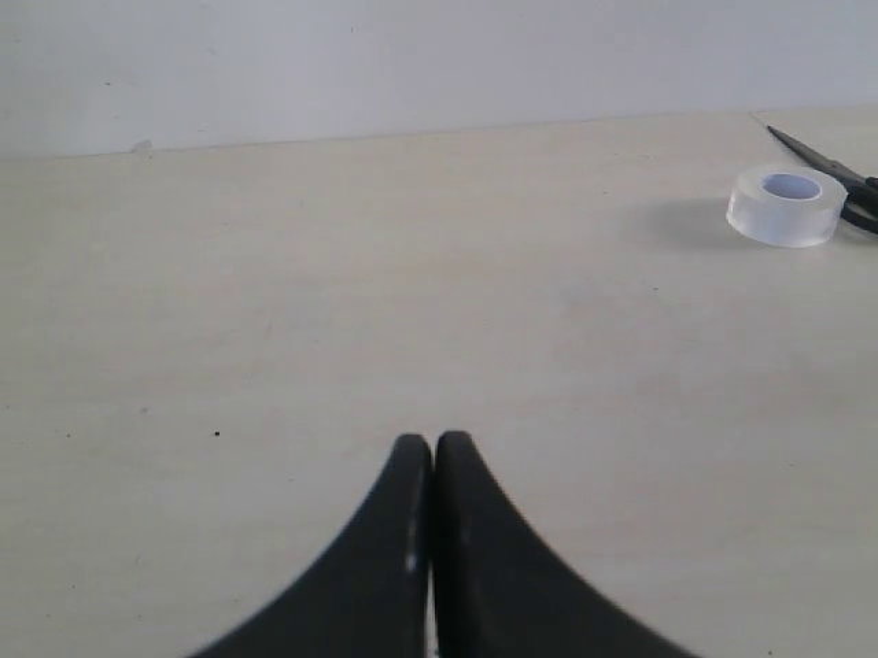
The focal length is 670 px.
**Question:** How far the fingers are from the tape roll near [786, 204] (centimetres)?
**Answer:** 43.7 centimetres away.

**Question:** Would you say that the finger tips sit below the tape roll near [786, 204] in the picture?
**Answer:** Yes.

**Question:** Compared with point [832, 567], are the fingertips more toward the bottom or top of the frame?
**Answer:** The fingertips are closer to the top edge than point [832, 567].

